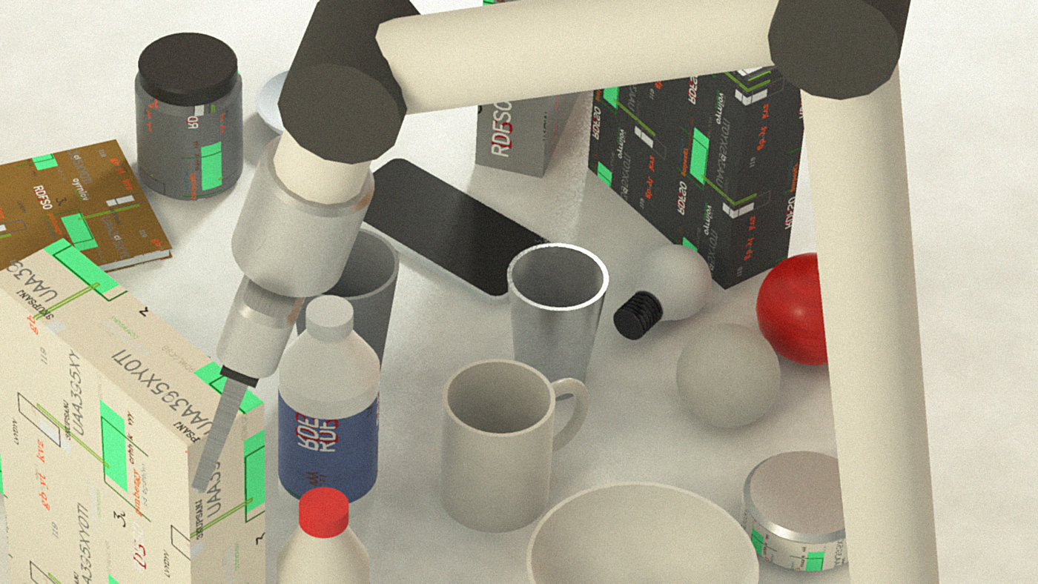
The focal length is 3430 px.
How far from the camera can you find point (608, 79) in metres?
1.646

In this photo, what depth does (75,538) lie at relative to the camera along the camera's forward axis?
6.873 ft

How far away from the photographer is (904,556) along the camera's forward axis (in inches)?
71.69

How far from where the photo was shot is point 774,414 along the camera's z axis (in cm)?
235.5

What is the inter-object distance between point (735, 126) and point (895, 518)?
0.602 m

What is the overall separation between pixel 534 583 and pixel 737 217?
1.208 feet

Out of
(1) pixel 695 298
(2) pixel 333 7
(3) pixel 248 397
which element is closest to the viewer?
(2) pixel 333 7

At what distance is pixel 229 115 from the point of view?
96.62 inches

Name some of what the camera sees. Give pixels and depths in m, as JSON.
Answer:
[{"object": "cup", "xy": [556, 309], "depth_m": 2.286}, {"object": "bottle", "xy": [328, 409], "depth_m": 2.190}]

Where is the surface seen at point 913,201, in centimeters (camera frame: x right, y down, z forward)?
(29.1, -6.7, 253.2)

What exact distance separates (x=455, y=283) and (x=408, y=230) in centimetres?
6.0

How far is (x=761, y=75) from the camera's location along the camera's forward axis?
2327 millimetres

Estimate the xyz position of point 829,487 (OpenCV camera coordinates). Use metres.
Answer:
(0.204, 0.128, 2.255)

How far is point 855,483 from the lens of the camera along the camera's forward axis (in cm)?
179.4

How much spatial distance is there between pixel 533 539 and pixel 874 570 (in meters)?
0.402

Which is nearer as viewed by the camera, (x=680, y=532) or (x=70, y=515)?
(x=70, y=515)

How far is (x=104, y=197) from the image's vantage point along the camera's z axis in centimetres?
247.9

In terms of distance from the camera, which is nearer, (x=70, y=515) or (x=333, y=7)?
(x=333, y=7)
